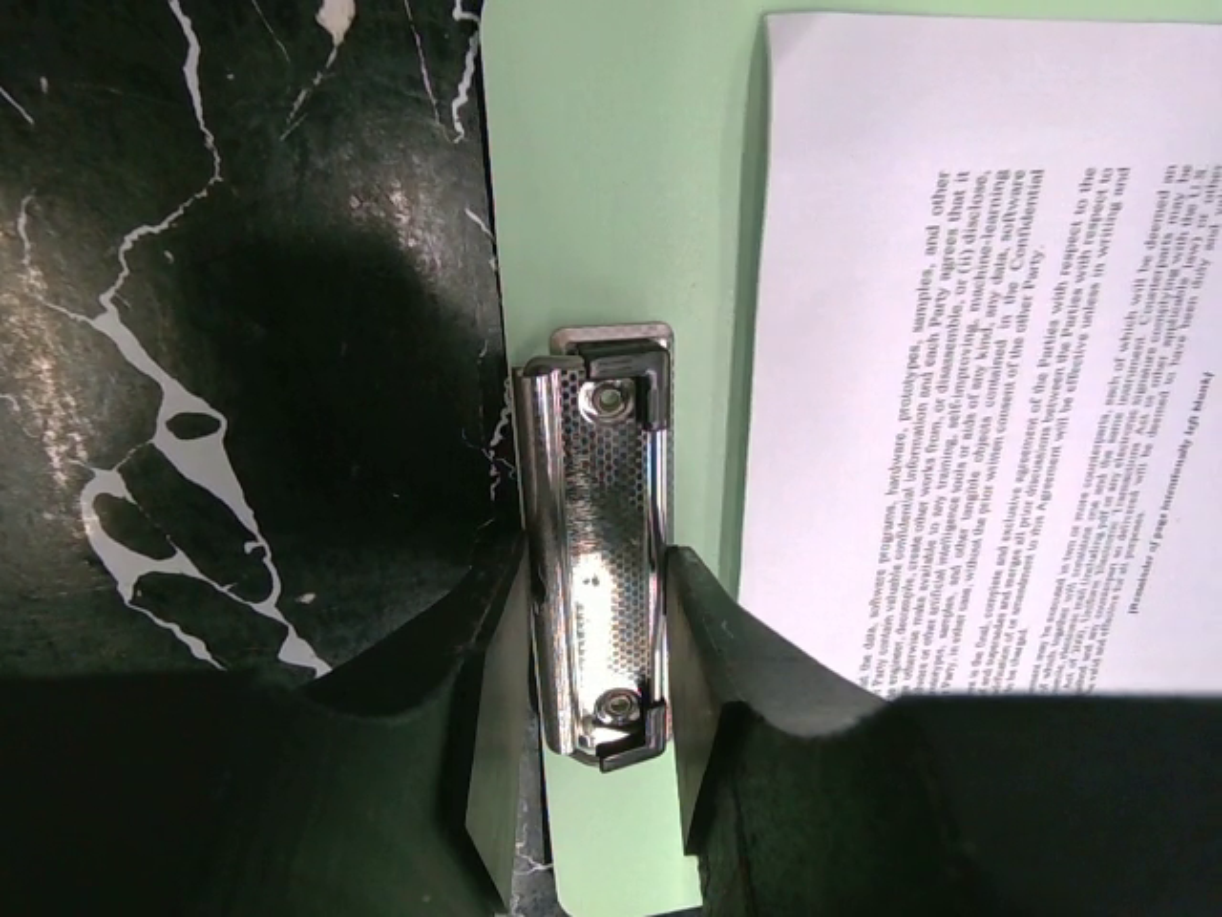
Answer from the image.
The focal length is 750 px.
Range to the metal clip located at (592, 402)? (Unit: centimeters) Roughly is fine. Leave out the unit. 13
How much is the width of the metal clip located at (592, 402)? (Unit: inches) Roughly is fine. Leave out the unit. 1
